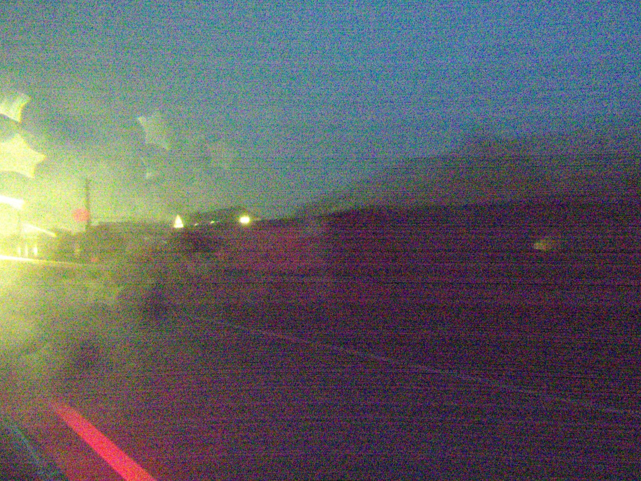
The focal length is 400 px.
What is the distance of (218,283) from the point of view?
33.4ft

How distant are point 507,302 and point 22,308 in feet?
37.9

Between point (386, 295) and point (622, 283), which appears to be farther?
point (386, 295)

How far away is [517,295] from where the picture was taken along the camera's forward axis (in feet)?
16.9

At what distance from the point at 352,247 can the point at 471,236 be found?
8.57 ft

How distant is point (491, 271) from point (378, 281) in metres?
2.27

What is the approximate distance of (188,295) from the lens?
11.9 m

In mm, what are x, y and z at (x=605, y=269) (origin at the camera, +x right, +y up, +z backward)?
(3932, -388, -5315)

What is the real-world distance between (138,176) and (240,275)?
26.7 ft

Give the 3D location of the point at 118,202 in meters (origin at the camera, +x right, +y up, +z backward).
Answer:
(-9.57, 1.75, -19.49)

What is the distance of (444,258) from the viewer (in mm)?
7015

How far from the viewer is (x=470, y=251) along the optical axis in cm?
668

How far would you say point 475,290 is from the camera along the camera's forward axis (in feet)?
19.8

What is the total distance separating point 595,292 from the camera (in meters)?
5.43

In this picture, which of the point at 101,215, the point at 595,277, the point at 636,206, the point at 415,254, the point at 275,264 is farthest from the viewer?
the point at 101,215

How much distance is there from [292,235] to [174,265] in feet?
20.5

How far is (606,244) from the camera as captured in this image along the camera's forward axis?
532cm

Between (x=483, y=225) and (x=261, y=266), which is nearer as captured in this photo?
(x=483, y=225)

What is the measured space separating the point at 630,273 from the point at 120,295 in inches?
553

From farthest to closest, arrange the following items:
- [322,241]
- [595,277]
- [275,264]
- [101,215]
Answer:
[101,215] → [275,264] → [322,241] → [595,277]

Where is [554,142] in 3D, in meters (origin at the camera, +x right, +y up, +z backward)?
(3.39, 1.38, -5.61)

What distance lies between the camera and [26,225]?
18077mm

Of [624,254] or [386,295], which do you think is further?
[386,295]
